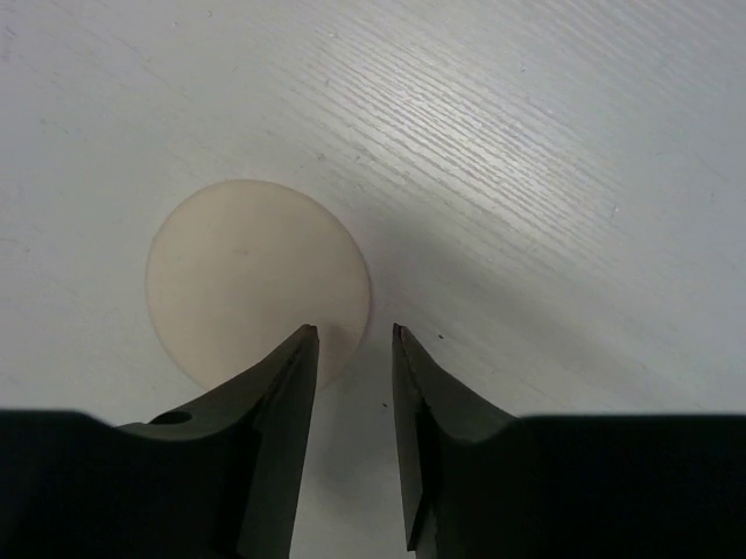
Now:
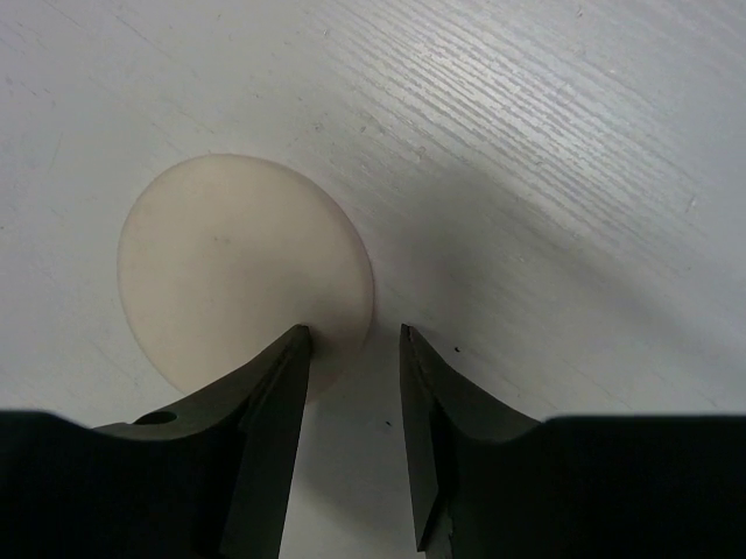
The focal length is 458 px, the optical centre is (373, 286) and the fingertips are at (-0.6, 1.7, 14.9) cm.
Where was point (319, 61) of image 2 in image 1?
[321, 104]
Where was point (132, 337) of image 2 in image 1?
[158, 341]
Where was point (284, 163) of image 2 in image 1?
[293, 187]
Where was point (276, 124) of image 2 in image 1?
[285, 154]
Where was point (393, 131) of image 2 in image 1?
[382, 159]
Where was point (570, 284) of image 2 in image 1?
[529, 278]
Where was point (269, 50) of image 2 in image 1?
[278, 95]
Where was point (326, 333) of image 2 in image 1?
[330, 333]
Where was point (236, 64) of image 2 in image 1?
[249, 106]
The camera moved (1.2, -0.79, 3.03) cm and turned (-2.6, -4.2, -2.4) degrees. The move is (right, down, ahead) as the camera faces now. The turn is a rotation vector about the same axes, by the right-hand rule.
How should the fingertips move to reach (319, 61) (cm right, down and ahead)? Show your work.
Match in image 1: (321, 104)
Lens distortion: small
Corrected for the turn = (321, 104) rotated by (2.6, 4.2, 2.4) degrees = (362, 79)
Shift in x = 362 - 319 = 43 px
Pixels from centre = 362 - 373 = -11 px
Depth = (focal length * move right - pixels from centre * move ahead) / shift = (458 * 1.2 - (-11) * 3.03) / 43 = (549.6 - (-33.33)) / 43 = 582.93 / 43 = 13.6 cm
Right of the camera = (x - centre x) * depth / focal length = (319 - 373) * 13.6 / 458 = -1.6 cm
Down from the camera = (y - centre y) * depth / focal length = (61 - 286) * 13.6 / 458 = -6.7 cm
Offset = (right, down, depth) - fingertips = (-1.6, -6.7, 13.6) - (-0.6, 1.7, 14.9) = (-1.0, -8.4, -1.3) cm
Between the fingers? no
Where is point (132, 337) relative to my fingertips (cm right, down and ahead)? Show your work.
Match in image 1: (158, 341)
Lens distortion: small
Corrected for the turn = (158, 341) rotated by (2.6, 4.2, 2.4) degrees = (197, 311)
Shift in x = 197 - 132 = 65 px
Pixels from centre = 197 - 373 = -176 px
Depth = (focal length * move right - pixels from centre * move ahead) / shift = (458 * 1.2 - (-176) * 3.03) / 65 = (549.6 - (-533.28)) / 65 = 1082.88 / 65 = 16.7 cm
Right of the camera = (x - centre x) * depth / focal length = (132 - 373) * 16.7 / 458 = -8.8 cm
Down from the camera = (y - centre y) * depth / focal length = (337 - 286) * 16.7 / 458 = 1.9 cm
Offset = (right, down, depth) - fingertips = (-8.8, 1.9, 16.7) - (-0.6, 1.7, 14.9) = (-8.2, 0.2, 1.8) cm
Between the fingers? no
